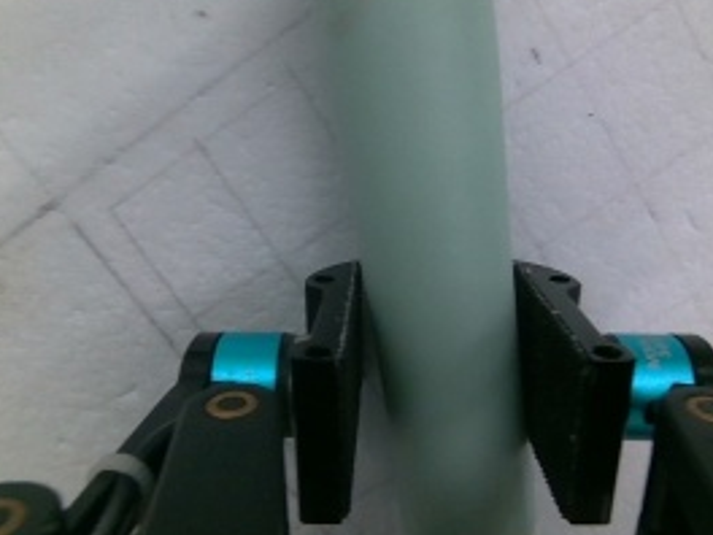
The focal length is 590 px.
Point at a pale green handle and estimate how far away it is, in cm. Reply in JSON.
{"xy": [411, 20], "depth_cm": 6.6}
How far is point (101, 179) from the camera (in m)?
0.099
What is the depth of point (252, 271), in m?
0.103
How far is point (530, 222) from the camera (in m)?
0.102
